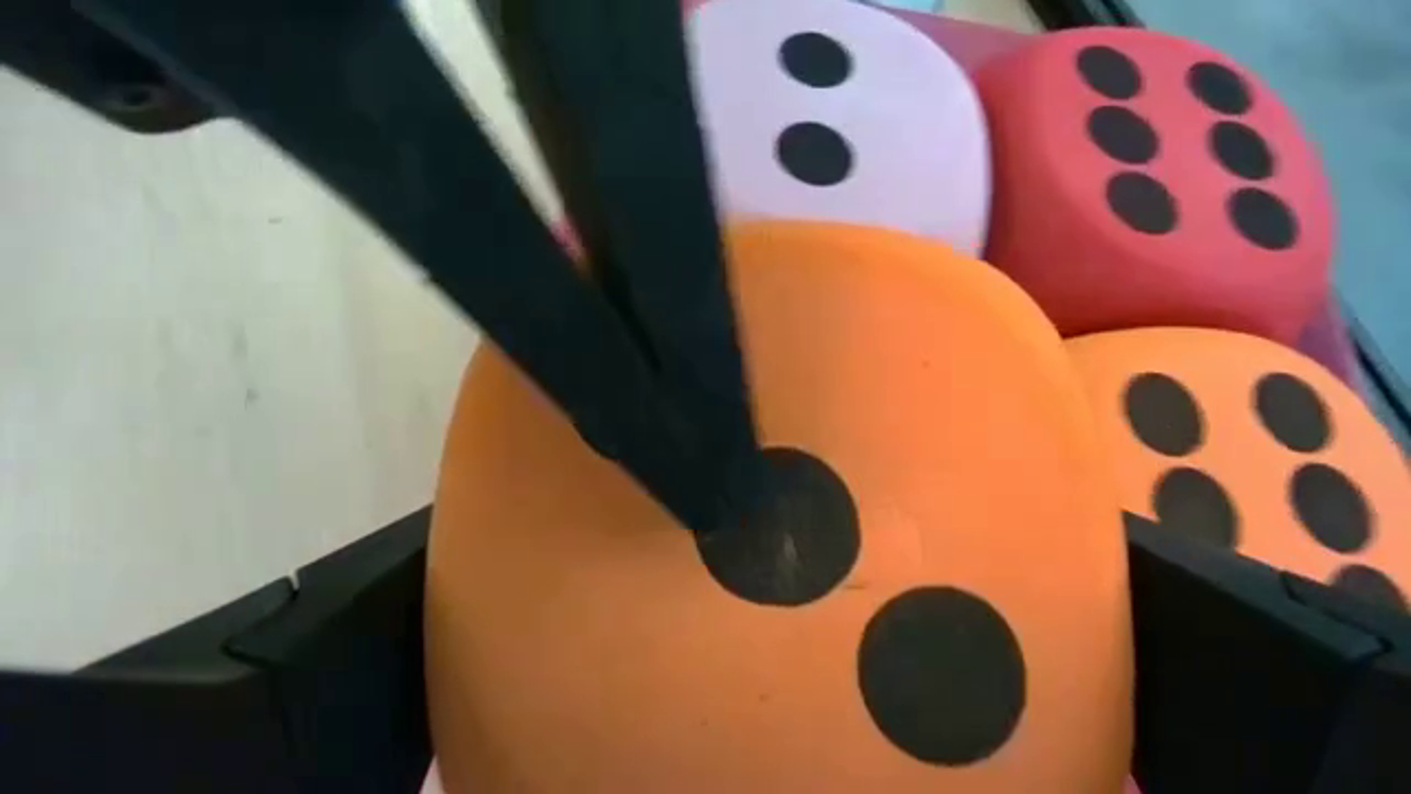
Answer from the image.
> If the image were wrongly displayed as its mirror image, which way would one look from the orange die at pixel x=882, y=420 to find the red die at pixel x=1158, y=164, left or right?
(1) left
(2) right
1
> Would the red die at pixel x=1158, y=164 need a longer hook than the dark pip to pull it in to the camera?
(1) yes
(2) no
1
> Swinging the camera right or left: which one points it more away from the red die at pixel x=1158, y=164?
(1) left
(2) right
1
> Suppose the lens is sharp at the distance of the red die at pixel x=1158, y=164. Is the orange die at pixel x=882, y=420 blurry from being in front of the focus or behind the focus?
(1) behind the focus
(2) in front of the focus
2
